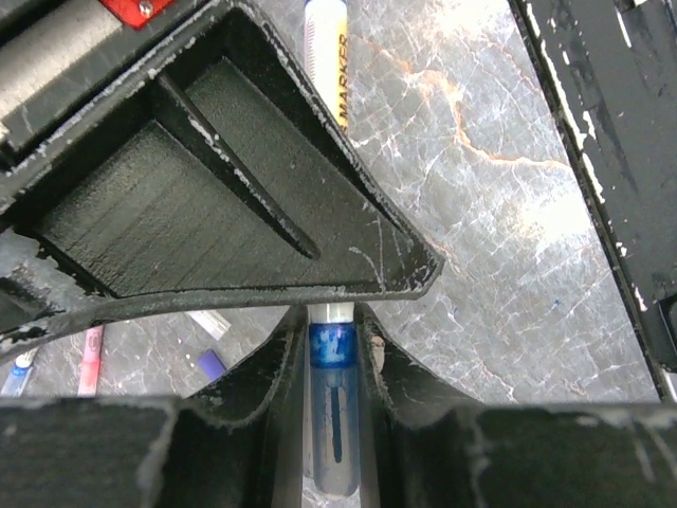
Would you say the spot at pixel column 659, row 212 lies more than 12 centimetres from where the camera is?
Yes
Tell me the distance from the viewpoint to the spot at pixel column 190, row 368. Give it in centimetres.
Approx. 34.8 centimetres
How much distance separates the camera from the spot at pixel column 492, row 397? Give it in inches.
Approx. 11.8 inches
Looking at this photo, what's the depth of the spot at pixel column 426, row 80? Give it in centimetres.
Approx. 26.6 centimetres
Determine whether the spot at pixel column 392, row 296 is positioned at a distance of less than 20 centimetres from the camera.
Yes
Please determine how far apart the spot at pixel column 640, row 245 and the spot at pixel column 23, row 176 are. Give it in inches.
Approx. 11.4 inches
